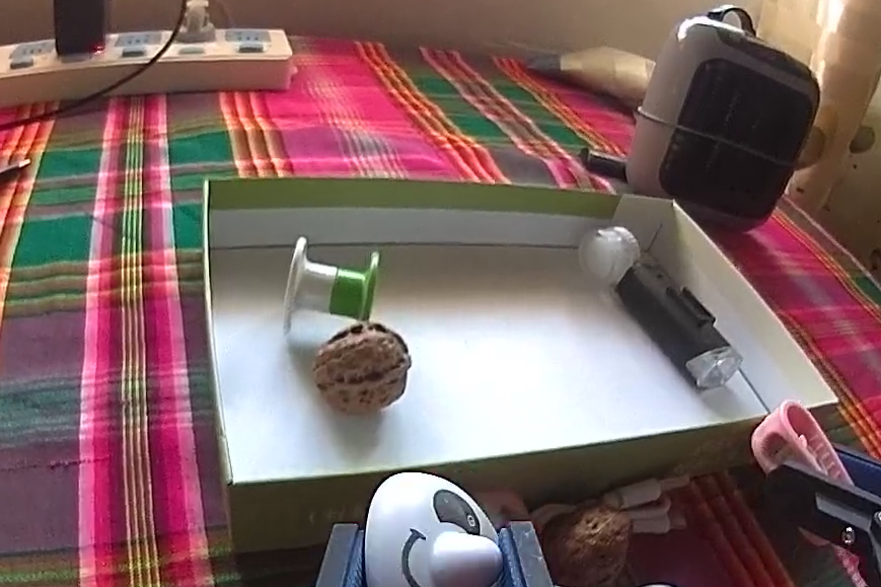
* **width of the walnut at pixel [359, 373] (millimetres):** 31
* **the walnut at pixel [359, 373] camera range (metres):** 0.19
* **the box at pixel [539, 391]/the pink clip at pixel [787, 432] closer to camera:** pink clip
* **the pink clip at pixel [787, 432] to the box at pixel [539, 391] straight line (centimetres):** 9
